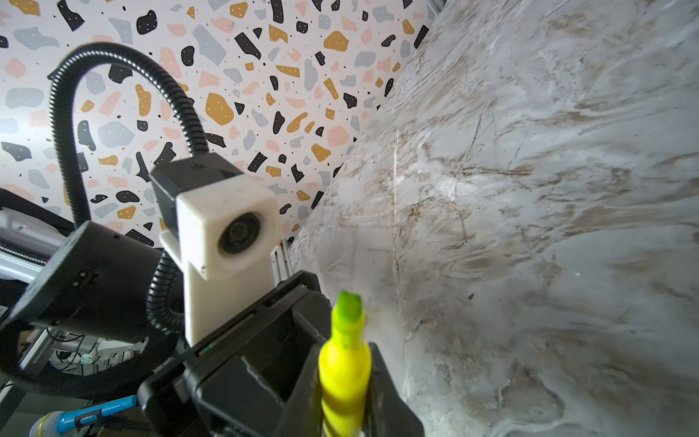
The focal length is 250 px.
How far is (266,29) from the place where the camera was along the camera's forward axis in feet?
1.825

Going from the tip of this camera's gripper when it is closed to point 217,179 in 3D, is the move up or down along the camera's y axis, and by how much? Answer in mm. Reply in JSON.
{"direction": "up", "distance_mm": 64}

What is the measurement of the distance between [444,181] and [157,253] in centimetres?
30.9

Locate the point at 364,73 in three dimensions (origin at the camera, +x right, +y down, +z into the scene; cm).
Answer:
(5.5, -35.1, 64.7)

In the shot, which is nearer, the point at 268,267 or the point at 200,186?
the point at 200,186

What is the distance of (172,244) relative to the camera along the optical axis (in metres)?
0.108

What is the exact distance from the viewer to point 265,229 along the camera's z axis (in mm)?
104

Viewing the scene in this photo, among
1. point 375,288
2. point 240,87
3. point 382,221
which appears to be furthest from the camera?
point 240,87

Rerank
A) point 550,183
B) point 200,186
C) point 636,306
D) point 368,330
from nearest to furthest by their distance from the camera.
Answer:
point 200,186 < point 636,306 < point 550,183 < point 368,330

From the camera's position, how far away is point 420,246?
0.301m

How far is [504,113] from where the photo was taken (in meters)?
0.296

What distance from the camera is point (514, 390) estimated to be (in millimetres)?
174

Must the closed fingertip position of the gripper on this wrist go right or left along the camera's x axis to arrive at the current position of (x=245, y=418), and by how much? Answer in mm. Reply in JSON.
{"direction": "left", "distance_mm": 36}

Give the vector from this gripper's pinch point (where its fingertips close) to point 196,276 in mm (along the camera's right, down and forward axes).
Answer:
(-62, -27, 10)

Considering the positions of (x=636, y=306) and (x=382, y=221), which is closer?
(x=636, y=306)

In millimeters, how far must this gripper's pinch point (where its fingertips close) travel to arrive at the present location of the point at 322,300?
49

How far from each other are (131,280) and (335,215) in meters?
0.396

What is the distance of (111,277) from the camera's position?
0.464ft

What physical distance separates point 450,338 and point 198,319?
0.207 meters

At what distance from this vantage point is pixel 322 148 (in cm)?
67.1

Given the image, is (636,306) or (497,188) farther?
(497,188)

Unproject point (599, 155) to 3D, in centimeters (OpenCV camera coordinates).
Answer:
(20.8, -4.6, 20.0)

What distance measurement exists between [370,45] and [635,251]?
65.0cm

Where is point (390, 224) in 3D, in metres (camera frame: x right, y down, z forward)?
(0.069, 0.012, 0.367)

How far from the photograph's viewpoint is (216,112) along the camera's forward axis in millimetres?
575

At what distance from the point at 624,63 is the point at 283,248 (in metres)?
0.660

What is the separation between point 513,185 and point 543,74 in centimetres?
14.1
